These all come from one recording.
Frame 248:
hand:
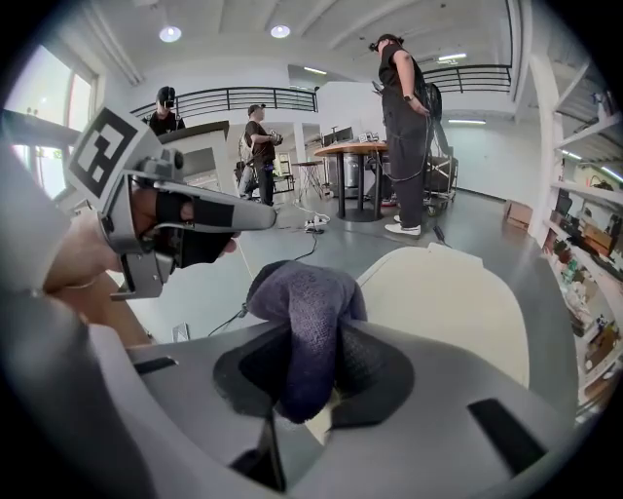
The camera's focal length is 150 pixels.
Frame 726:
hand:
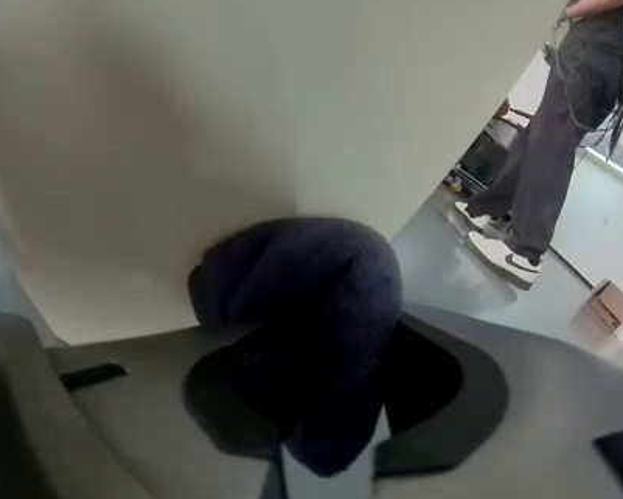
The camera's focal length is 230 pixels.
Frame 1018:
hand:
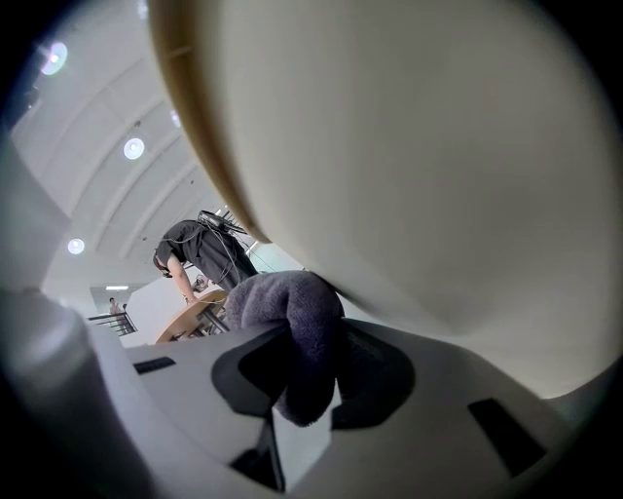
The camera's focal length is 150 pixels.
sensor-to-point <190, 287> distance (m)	0.90
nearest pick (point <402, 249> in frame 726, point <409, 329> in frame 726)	point <409, 329> in frame 726
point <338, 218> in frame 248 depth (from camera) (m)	1.69
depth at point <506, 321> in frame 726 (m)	0.48
